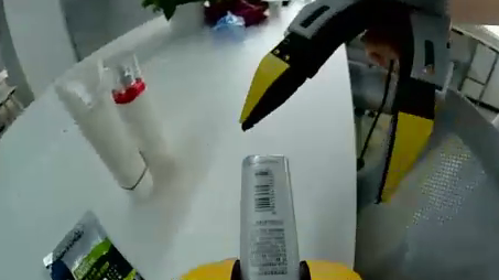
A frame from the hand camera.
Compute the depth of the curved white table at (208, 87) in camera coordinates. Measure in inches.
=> 18.0 inches
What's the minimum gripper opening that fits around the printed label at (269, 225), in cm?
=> 1.5 centimetres
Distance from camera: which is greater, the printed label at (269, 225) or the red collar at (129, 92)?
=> the red collar
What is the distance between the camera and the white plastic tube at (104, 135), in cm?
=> 18.9 centimetres
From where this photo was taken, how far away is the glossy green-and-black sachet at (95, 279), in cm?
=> 19.2 centimetres
